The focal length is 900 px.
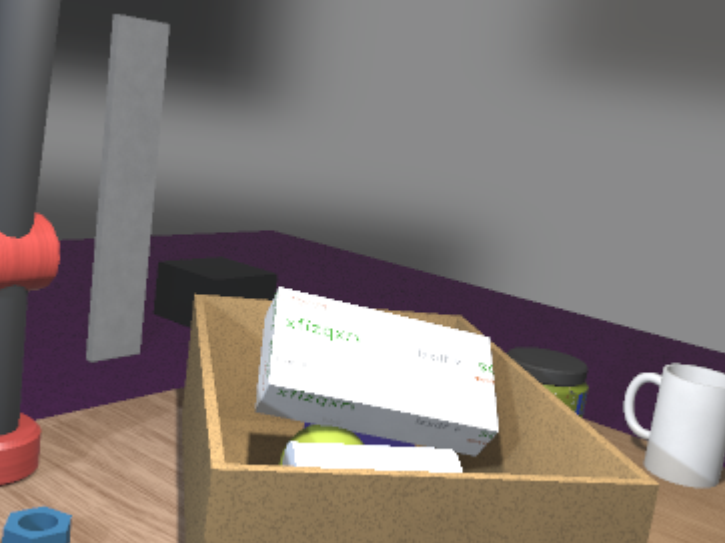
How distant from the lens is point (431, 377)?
68.0 cm

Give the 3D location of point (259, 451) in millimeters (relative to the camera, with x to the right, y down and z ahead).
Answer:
(-90, 158, 786)

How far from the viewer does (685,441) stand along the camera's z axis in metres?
0.84

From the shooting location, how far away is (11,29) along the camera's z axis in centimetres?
60.5

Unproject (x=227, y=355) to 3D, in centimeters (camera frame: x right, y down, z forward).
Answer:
(-12.6, 7.9, 83.9)

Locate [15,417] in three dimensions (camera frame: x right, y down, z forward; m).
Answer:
(-0.263, 0.111, 0.684)

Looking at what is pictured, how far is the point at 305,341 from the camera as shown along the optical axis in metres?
0.66

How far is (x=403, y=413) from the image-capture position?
652 millimetres

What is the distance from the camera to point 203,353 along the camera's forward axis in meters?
0.65

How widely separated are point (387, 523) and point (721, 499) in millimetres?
467

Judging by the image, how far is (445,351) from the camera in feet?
2.30

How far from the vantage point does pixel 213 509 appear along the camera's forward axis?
469 mm

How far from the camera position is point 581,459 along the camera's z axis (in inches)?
23.73
